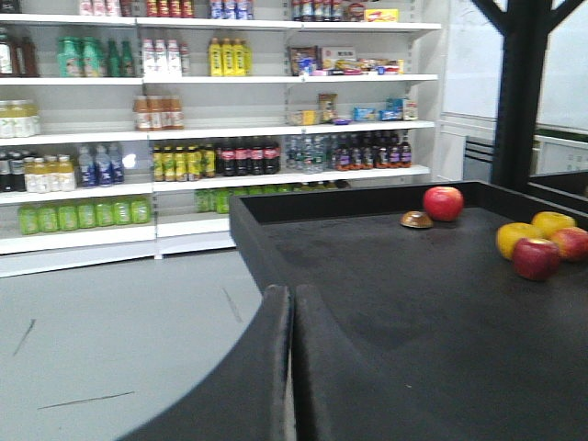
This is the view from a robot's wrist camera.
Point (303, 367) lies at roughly 9 centimeters from the camera.
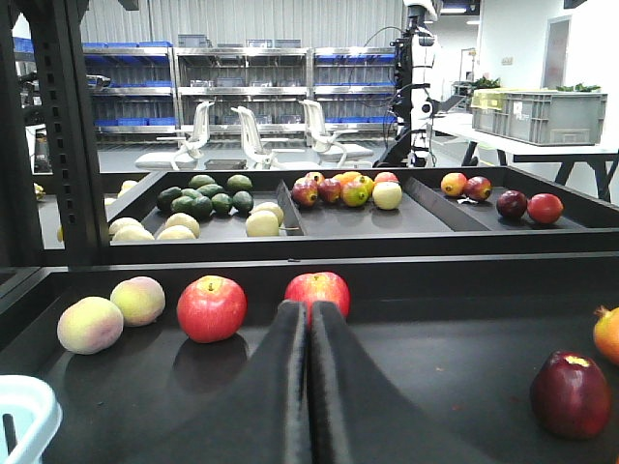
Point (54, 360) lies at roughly 65 centimeters from the camera.
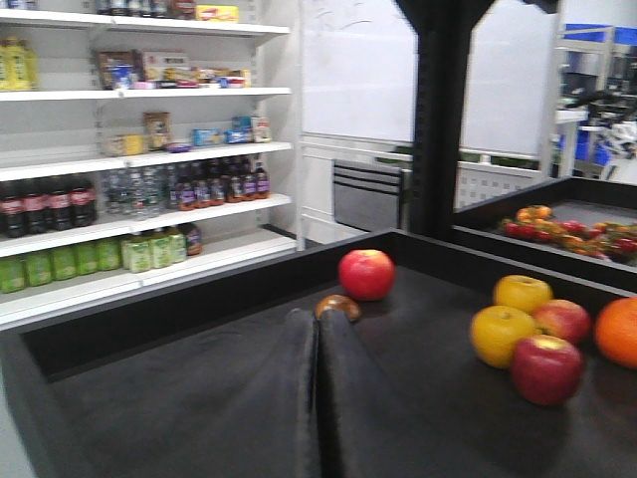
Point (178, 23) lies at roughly 223 centimeters from the camera.
